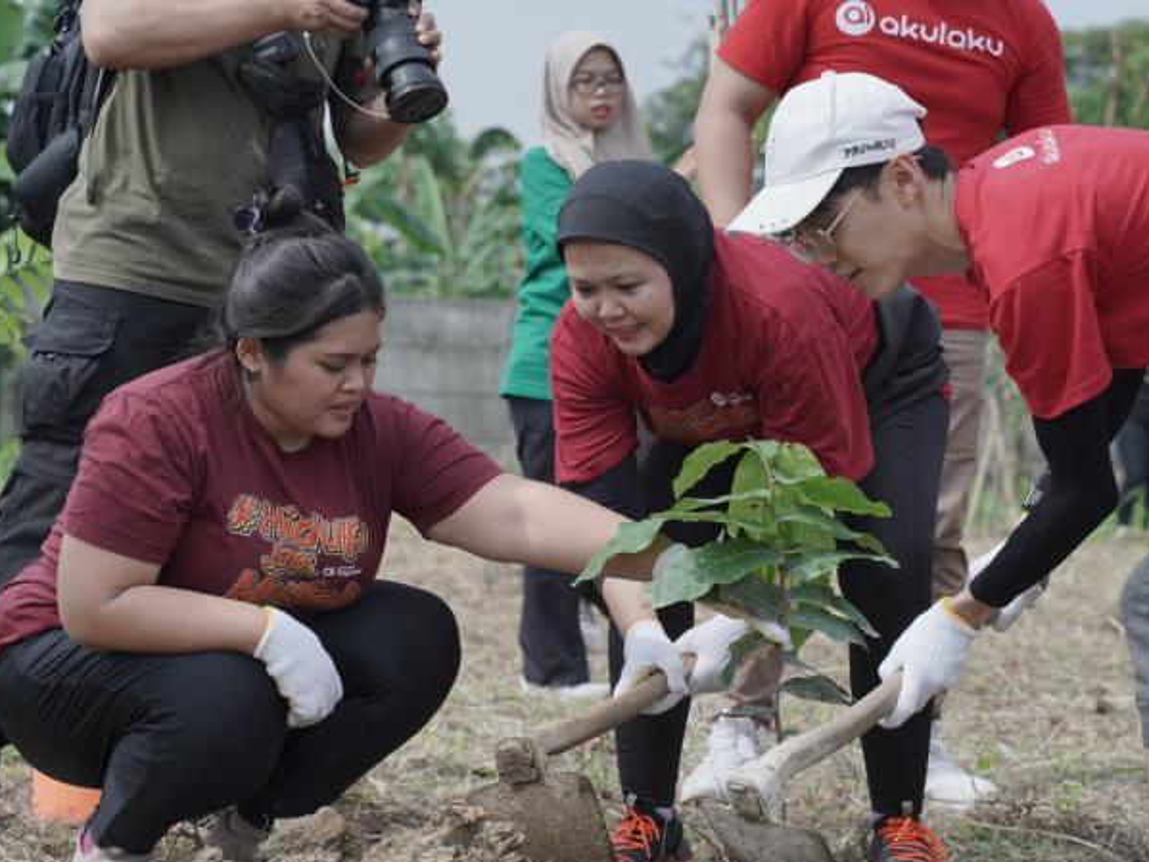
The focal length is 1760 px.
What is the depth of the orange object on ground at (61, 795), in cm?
326.4
